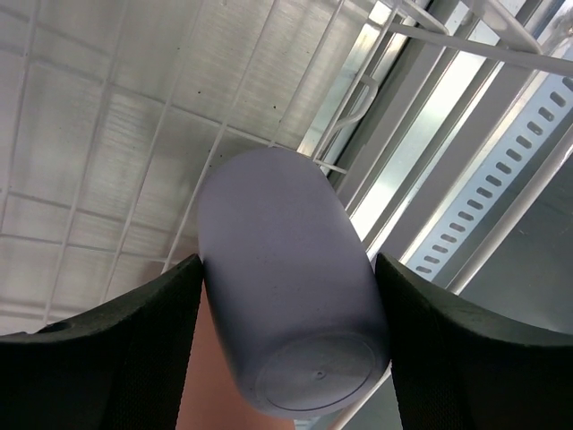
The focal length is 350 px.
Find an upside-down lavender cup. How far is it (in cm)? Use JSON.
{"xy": [278, 261], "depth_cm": 11.3}
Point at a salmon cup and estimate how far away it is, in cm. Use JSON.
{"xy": [207, 381], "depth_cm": 15.7}
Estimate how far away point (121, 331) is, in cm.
8.0
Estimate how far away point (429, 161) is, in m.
0.238
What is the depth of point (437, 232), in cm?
27.4
